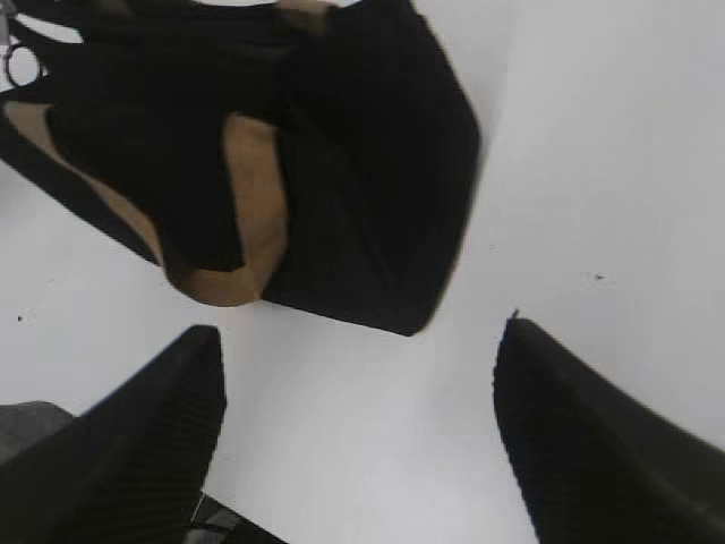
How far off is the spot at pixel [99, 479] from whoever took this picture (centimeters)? It's roughly 6.8 centimeters from the lens.
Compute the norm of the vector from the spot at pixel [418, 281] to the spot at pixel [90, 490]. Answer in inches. roughly 11.9 inches
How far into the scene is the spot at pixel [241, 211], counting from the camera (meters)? Close to 0.287 meters.
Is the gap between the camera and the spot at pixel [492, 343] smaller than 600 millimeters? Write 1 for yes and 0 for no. 1
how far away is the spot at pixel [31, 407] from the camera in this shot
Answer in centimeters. Somewhere near 45.1 centimeters.
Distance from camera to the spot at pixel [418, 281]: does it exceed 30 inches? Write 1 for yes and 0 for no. 0
